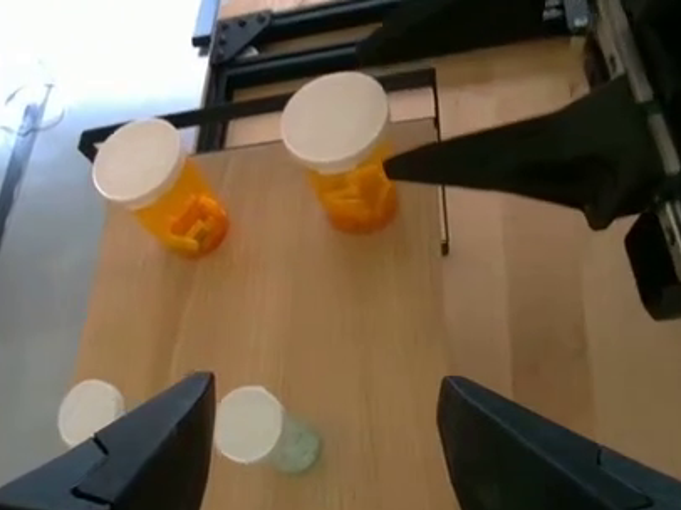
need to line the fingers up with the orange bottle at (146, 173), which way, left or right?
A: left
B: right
A
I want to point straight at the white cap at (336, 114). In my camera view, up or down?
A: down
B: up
B
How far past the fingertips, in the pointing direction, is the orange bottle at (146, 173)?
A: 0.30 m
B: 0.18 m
B
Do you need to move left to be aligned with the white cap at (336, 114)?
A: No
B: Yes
A
